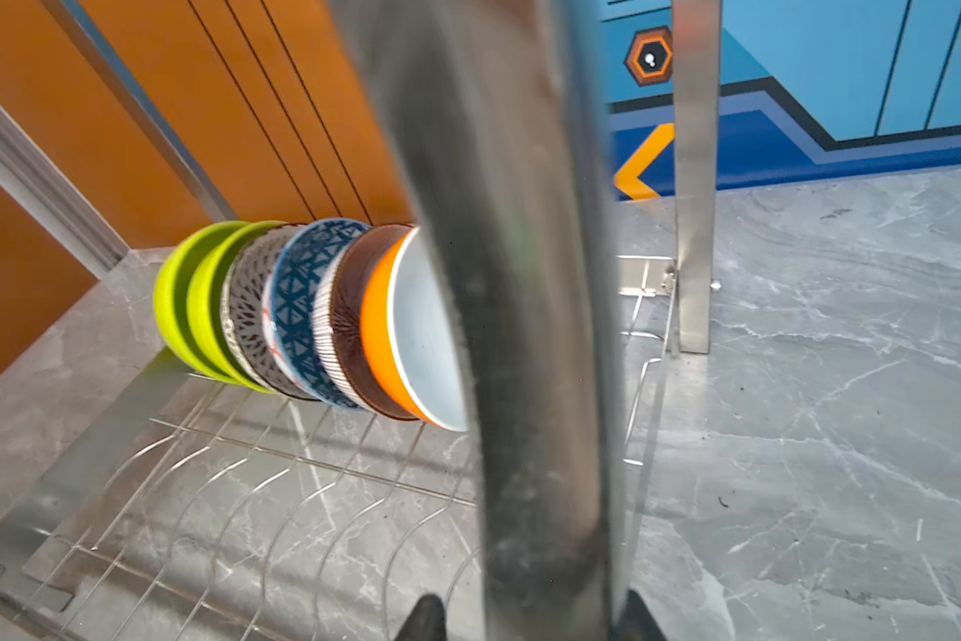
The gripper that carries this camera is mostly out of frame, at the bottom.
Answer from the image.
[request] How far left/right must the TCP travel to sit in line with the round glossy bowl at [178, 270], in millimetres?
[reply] Left: 231 mm.
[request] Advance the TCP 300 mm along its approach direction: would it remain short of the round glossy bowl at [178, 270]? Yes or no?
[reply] No.
